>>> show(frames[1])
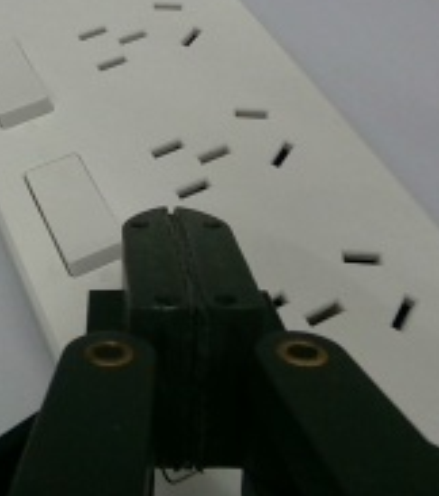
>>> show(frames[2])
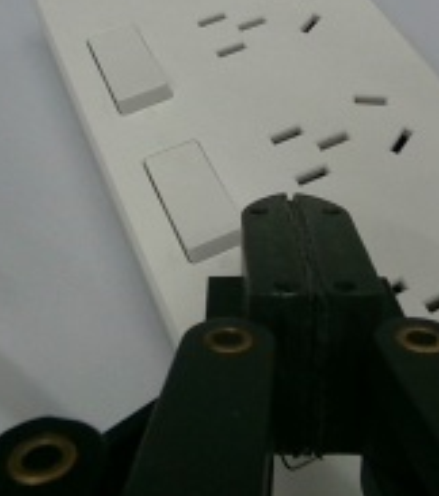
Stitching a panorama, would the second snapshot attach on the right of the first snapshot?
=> No.
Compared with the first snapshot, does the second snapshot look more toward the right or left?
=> Left.
